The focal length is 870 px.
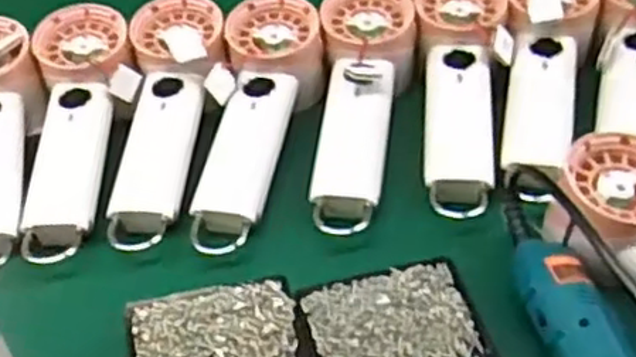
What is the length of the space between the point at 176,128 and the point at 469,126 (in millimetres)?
186

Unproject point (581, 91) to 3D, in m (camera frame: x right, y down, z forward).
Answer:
(0.176, -0.058, 0.585)

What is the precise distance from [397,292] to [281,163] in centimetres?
13.9

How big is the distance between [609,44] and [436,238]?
0.618 feet

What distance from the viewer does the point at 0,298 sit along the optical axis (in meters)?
0.50

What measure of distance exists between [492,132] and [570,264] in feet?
0.42

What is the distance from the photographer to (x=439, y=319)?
445mm

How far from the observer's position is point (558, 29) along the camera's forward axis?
57.7cm

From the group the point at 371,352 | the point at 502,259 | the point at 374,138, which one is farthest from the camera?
the point at 374,138

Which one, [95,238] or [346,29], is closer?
[95,238]

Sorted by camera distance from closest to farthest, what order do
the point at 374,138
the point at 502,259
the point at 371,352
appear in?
the point at 371,352, the point at 502,259, the point at 374,138

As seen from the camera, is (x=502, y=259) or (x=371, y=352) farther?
(x=502, y=259)

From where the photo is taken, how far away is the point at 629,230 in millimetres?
449

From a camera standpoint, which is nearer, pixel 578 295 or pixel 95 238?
pixel 578 295

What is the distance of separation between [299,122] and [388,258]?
0.13 meters

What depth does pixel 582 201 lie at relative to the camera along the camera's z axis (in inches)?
18.03

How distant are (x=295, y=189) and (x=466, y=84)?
0.435 feet

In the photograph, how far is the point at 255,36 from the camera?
59.1cm

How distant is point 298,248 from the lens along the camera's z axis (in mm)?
506

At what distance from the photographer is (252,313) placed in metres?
0.45

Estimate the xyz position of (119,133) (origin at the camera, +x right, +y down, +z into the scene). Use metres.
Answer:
(-0.130, -0.029, 0.566)

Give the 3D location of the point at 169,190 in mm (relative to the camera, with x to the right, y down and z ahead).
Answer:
(-90, 7, 525)

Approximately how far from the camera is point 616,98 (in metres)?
0.56
